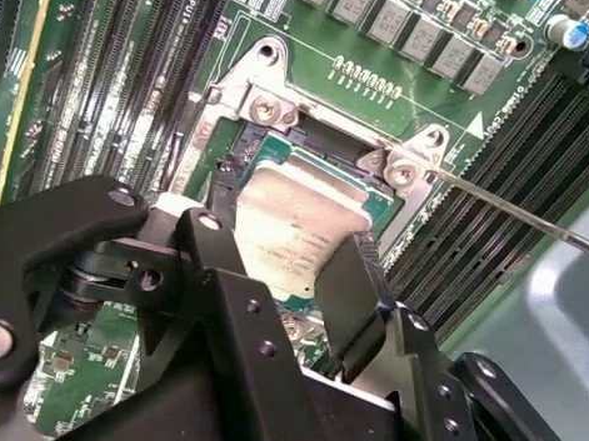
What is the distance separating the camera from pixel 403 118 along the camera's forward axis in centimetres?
15.0

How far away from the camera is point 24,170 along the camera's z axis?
127 mm

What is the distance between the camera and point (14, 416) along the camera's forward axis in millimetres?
61

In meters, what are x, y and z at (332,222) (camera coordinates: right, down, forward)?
(0.011, 0.001, 0.155)

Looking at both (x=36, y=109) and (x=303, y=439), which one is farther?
(x=36, y=109)

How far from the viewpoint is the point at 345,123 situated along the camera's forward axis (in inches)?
5.63

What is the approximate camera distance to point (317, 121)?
14.7 centimetres

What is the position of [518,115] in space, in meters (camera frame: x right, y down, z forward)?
(0.066, -0.031, 0.153)

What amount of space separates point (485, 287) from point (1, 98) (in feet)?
0.560

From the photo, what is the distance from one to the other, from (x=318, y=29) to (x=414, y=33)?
25 mm

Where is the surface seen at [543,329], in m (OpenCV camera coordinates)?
(0.084, 0.037, 0.173)

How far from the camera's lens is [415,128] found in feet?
0.499

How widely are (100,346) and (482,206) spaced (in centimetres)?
14.7

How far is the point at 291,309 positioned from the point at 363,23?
94 millimetres

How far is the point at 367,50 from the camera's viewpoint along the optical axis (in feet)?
0.456

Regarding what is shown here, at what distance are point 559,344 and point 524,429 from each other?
7.3cm

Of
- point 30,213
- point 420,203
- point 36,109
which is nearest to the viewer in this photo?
point 30,213

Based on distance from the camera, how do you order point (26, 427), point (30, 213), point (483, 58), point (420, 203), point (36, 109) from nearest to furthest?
1. point (26, 427)
2. point (30, 213)
3. point (36, 109)
4. point (483, 58)
5. point (420, 203)

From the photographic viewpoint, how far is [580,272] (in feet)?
0.569

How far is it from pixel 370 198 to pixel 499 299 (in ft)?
0.238

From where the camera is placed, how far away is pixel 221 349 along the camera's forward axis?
0.078 meters

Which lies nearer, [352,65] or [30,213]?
[30,213]

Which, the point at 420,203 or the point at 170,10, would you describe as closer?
the point at 170,10
